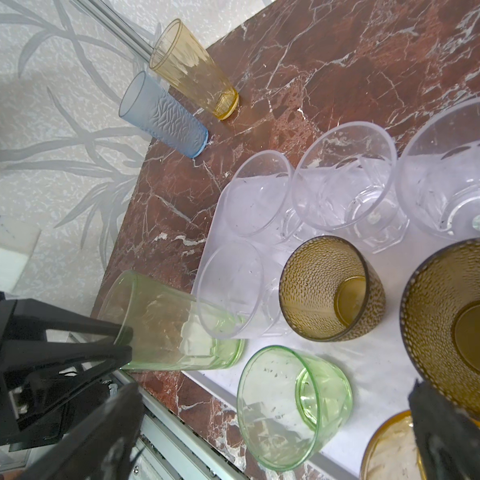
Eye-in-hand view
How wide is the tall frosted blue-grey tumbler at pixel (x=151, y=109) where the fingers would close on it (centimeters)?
7.2 cm
